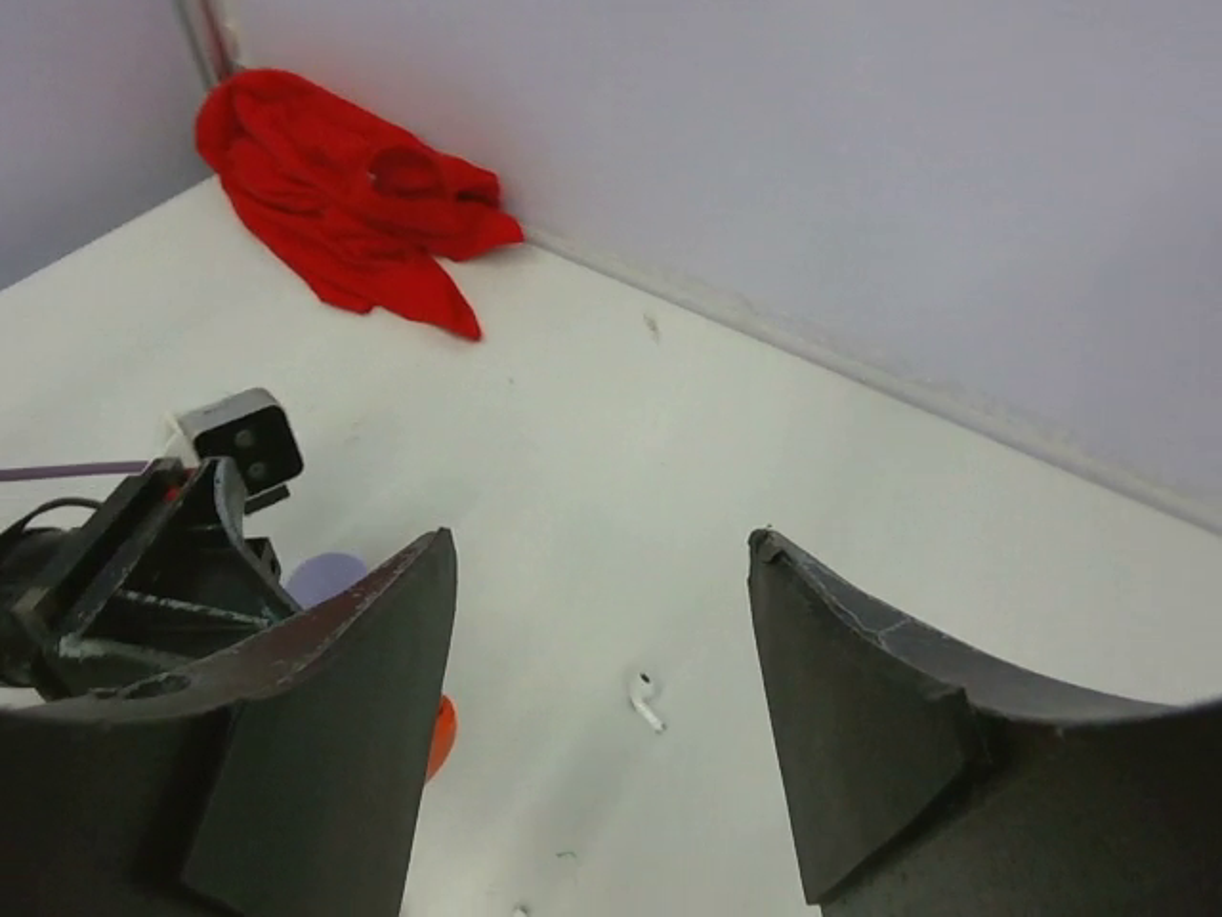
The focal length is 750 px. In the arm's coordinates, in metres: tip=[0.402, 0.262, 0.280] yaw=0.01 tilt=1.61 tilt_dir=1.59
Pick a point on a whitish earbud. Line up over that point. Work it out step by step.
Whitish earbud: pixel (642, 688)
Where the gripper would land: (570, 870)
Error right in the picture ≈ 0.036 m
Error up in the picture ≈ 0.088 m
Picture right, in the arm's axes = (cos(yaw), sin(yaw)) = (cos(0.01), sin(0.01)) = (1.000, 0.010)
Picture up, in the arm's axes = (-sin(yaw), cos(yaw)) = (-0.010, 1.000)
Move = error right · picture right + error up · picture up = 0.036 · (1.000, 0.010) + 0.088 · (-0.010, 1.000) = (0.035, 0.088) m
New position = tip + move = (0.402, 0.262) + (0.035, 0.088) = (0.437, 0.350) m
Length of the move = √(0.035² + 0.088²) = 0.095 m
Already lined up (within 0.02 m)? 0.095 ≥ 0.02, so no
